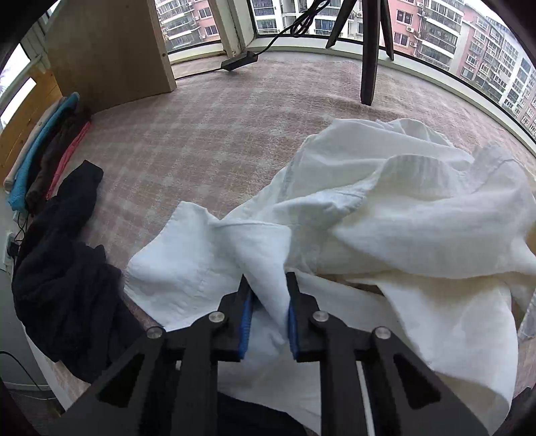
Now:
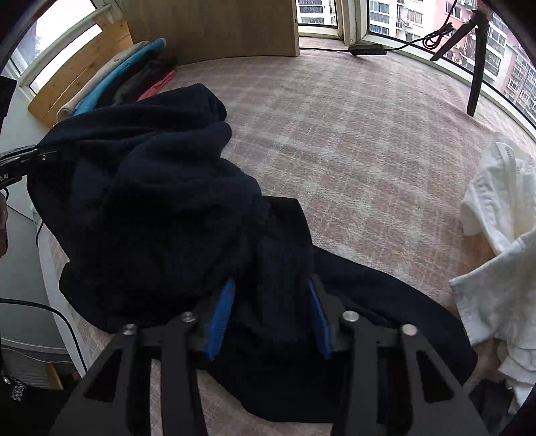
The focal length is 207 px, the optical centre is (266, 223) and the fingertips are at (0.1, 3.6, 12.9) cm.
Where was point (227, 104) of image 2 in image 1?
[106, 168]
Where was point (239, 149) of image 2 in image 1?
[103, 218]
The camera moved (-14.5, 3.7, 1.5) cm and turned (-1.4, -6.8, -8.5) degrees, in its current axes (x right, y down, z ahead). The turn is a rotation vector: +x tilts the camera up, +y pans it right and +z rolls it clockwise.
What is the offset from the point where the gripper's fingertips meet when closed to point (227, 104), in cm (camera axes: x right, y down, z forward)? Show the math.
Same point in image 1: (106, 168)
Lens distortion: too large to triangulate
Depth by eye ≈ 24.5 cm
Right of the camera ≈ -5.3 cm
Down from the camera ≈ -16.2 cm
From the fingertips = (right, down, depth) - fingertips = (-5.3, -16.2, 24.5) - (0.1, 3.6, 12.9) = (-5.4, -19.8, 11.6) cm
Would closing now pinch that exact spot? no
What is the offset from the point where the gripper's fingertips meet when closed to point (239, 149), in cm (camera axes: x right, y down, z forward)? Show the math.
Same point in image 1: (103, 218)
Lens distortion: too large to triangulate
Depth by eye ≈ 20.3 cm
Right of the camera ≈ -2.8 cm
Down from the camera ≈ -7.6 cm
From the fingertips = (right, down, depth) - fingertips = (-2.8, -7.6, 20.3) - (0.1, 3.6, 12.9) = (-2.9, -11.2, 7.4) cm
Would closing now pinch that exact spot? no
